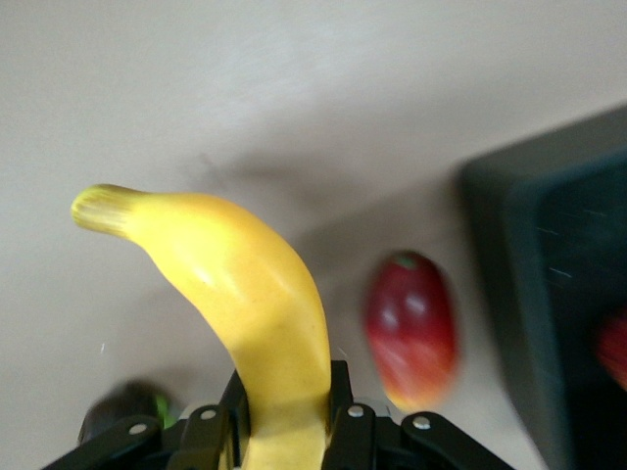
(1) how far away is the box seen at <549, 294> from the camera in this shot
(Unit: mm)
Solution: 293 mm.
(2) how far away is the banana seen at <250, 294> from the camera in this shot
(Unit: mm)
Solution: 134 mm.
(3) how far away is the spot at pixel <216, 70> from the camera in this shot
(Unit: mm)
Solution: 235 mm.
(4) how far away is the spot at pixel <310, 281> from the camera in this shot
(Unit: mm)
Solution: 150 mm.
